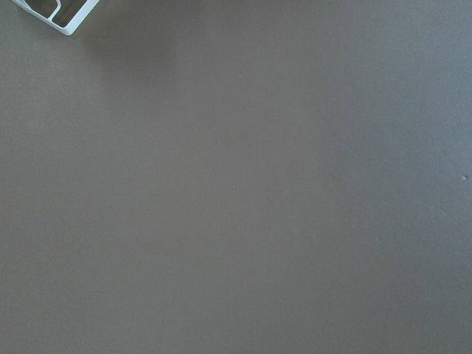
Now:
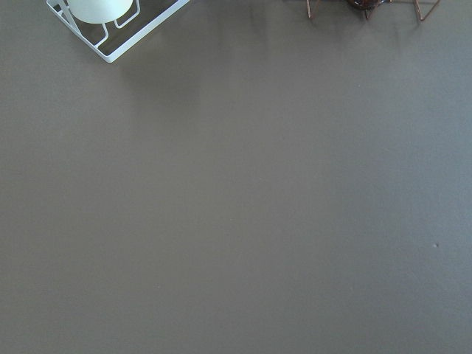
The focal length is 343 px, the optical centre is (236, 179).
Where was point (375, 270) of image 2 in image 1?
[400, 215]
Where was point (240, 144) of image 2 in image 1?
[229, 101]
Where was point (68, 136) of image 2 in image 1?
[40, 126]
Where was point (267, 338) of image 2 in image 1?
[293, 307]
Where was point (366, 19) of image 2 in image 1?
out of view
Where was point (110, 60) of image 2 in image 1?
[69, 32]
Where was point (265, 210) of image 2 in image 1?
[269, 170]
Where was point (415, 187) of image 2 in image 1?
[434, 116]
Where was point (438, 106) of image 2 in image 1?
[448, 19]
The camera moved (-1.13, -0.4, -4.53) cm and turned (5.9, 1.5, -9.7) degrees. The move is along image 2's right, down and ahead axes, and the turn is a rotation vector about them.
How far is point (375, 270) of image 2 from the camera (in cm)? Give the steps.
Same point in image 1: (400, 215)
Lens distortion: small
Without the rotation = (400, 215) rotated by (-5.9, -1.5, 9.7) degrees = (381, 277)
Shift in y = 277 - 270 = 7 px, too small to triangulate
Estimated depth ≈ 42.2 cm
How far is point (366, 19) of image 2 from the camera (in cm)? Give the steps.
Same point in image 1: out of view, so can't triangulate
Estimated depth ≈ 52.9 cm
